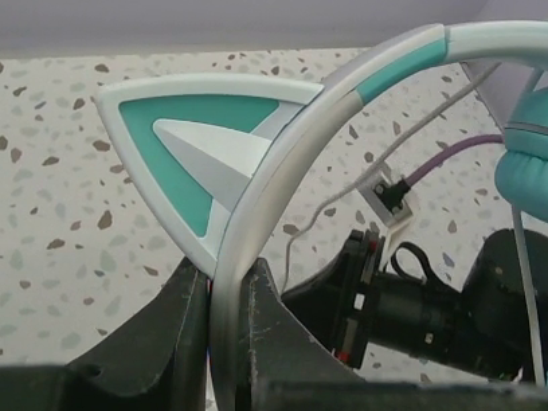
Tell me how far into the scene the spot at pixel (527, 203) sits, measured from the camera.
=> 0.140 meters from the camera.
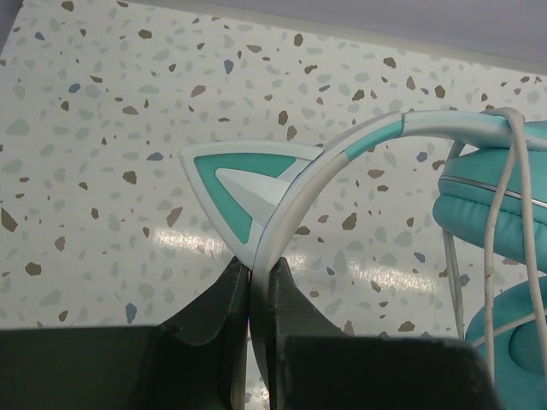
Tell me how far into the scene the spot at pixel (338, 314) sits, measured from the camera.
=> 0.376 meters from the camera.
